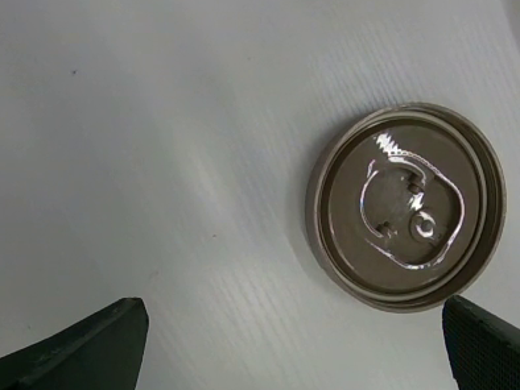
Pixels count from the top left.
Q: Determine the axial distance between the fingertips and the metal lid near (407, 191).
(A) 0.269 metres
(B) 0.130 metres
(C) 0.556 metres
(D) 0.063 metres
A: B
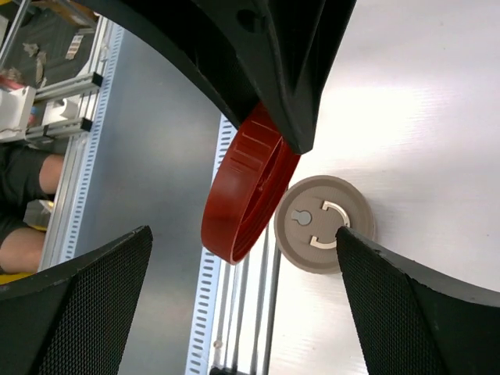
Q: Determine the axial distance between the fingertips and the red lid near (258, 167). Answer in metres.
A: 0.017 metres
